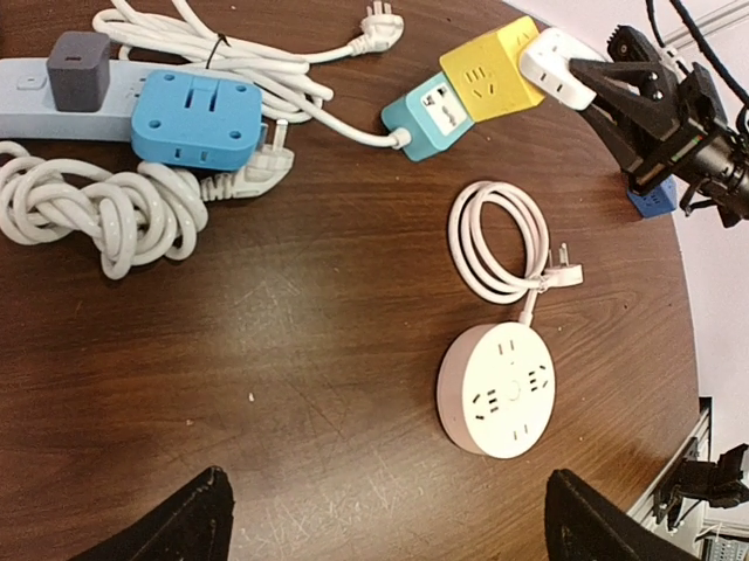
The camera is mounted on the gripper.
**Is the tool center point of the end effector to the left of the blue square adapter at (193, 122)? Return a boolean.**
False

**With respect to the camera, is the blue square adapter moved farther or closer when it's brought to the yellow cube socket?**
Farther

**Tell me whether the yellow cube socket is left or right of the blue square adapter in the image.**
Right

